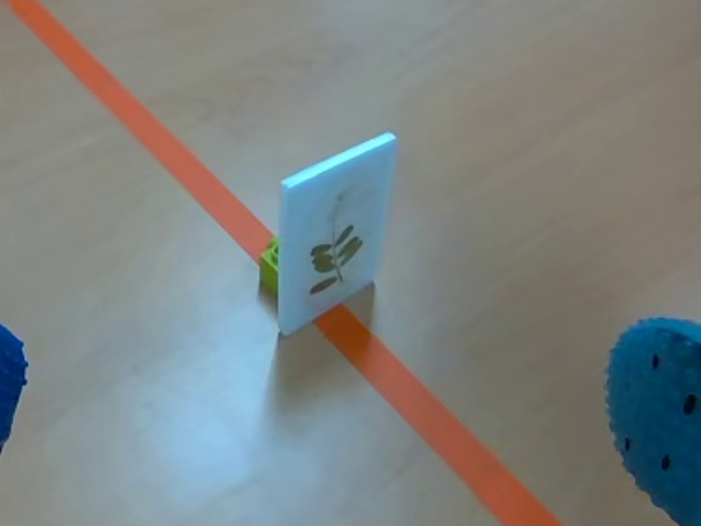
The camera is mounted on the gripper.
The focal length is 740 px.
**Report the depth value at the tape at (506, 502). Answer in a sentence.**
The tape at (506, 502) is at a depth of 32.5 centimeters.

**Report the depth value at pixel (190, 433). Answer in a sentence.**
Pixel (190, 433) is at a depth of 32.7 centimeters.

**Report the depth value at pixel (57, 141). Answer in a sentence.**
Pixel (57, 141) is at a depth of 43.4 centimeters.

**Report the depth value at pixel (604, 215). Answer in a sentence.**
Pixel (604, 215) is at a depth of 44.0 centimeters.

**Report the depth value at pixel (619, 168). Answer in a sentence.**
Pixel (619, 168) is at a depth of 46.5 centimeters.

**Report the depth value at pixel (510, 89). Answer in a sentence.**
Pixel (510, 89) is at a depth of 50.3 centimeters.

